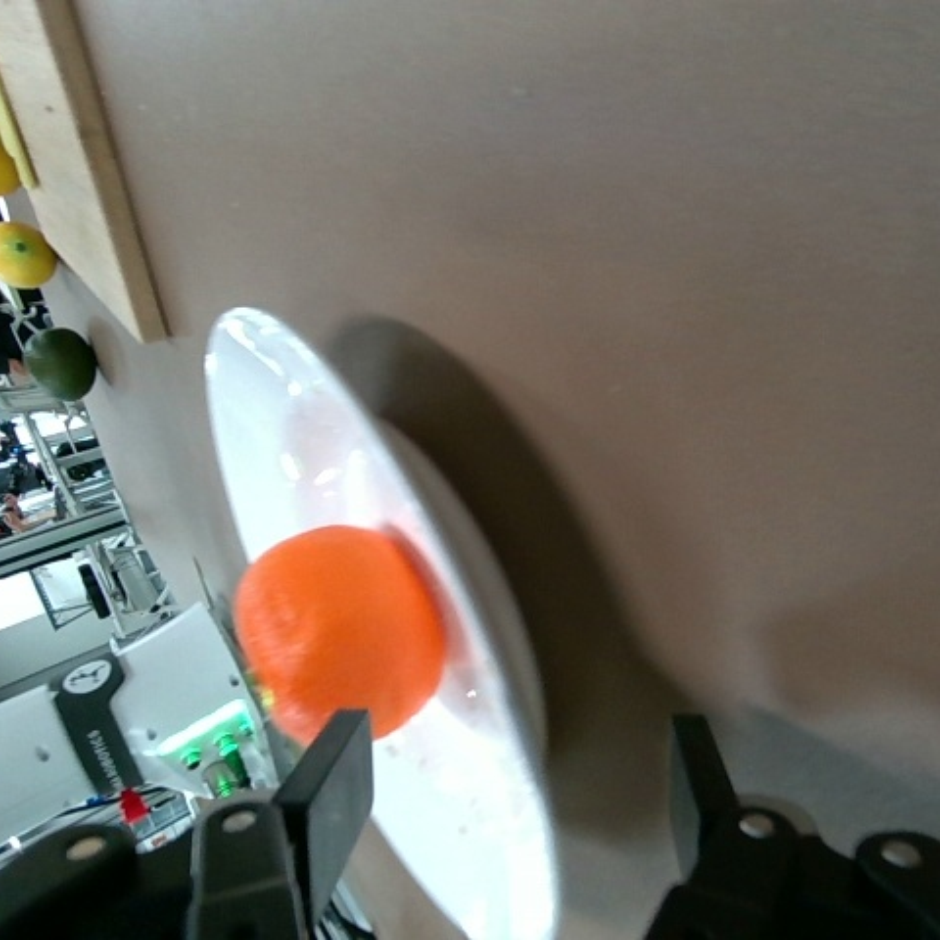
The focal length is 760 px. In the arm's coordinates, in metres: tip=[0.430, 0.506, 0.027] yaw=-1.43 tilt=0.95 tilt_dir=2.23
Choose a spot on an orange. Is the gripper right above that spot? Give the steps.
Orange: at (335, 611)
Going straight down, the gripper lands at: (632, 676)
Gap right in the image: about -0.085 m
Gap up in the image: about -0.012 m (measured parallel to the ground, though from here the point appears above the landing spot)
Image right, in the arm's axes = (cos(yaw), sin(yaw)) = (cos(-1.43), sin(-1.43)) = (0.140, -0.990)
Image up, in the arm's axes = (-sin(yaw), cos(yaw)) = (0.990, 0.140)
Move = gap right * image right + gap up * image up = -0.085 * (0.140, -0.990) + (-0.012) * (0.990, 0.140) = (-0.024, 0.082) m
Goal = tip + move = (0.430, 0.506) + (-0.024, 0.082) = (0.406, 0.588) m
Distance to move = sqrt((-0.024)^2 + 0.082^2) = 0.085 m
Lined up (within 0.02 m)? 0.085 >= 0.02, so no
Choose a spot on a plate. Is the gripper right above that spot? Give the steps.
Plate: at (308, 461)
Going straight down, the gripper lands at: (632, 676)
Gap right in the image: about -0.147 m
Gap up in the image: about 0.004 m
Image right, in the arm's axes = (cos(yaw), sin(yaw)) = (cos(-1.43), sin(-1.43)) = (0.140, -0.990)
Image up, in the arm's axes = (-sin(yaw), cos(yaw)) = (0.990, 0.140)
Move = gap right * image right + gap up * image up = -0.147 * (0.140, -0.990) + 0.004 * (0.990, 0.140) = (-0.017, 0.146) m
Goal = tip + move = (0.430, 0.506) + (-0.017, 0.146) = (0.413, 0.652) m
Distance to move = sqrt((-0.017)^2 + 0.146^2) = 0.147 m
Lined up (within 0.02 m)? 0.147 >= 0.02, so no
